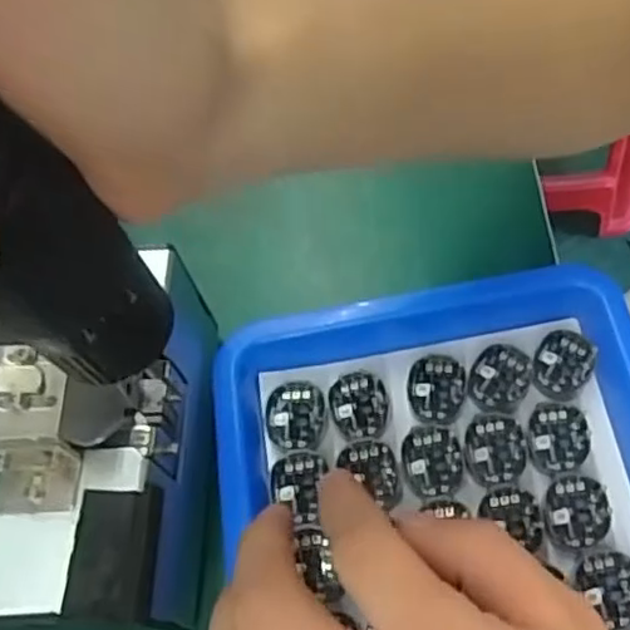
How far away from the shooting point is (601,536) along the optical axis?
0.926ft

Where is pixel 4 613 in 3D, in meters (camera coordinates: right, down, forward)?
(-0.085, 0.083, 0.236)

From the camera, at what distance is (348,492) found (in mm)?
242

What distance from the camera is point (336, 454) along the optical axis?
312mm

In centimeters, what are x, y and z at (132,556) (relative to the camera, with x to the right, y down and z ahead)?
(-5.1, 7.0, 23.9)

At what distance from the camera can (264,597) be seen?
0.711 feet

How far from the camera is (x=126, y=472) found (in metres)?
0.250

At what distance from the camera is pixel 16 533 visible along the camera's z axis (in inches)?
9.66

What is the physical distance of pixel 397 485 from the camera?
0.992 feet

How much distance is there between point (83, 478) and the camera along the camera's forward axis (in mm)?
249

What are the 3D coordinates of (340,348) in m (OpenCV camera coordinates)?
(0.013, 0.014, 0.332)

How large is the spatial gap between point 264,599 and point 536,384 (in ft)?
0.490

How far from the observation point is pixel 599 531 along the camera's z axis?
11.15 inches
